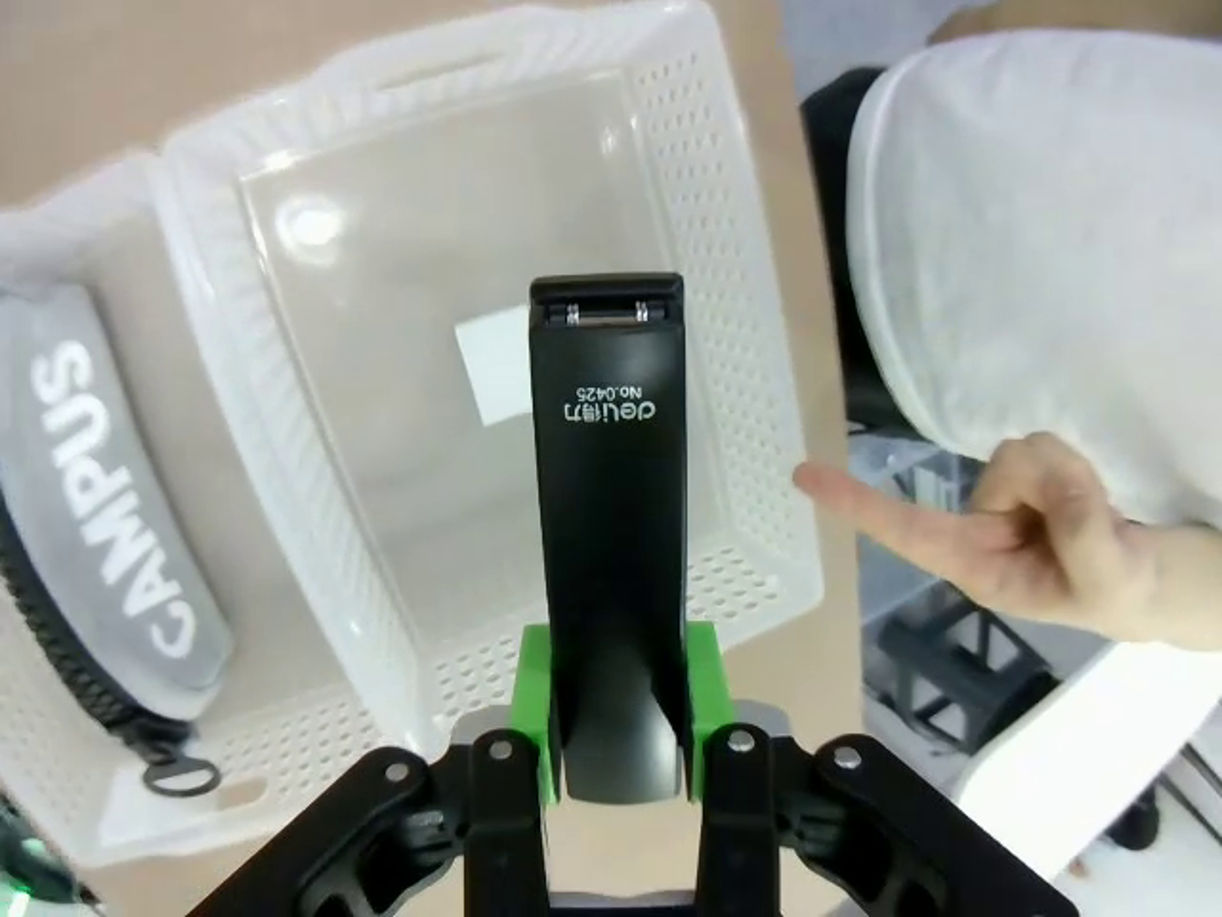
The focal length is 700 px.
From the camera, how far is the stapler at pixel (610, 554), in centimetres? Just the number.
13.4
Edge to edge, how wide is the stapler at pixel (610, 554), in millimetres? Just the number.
28
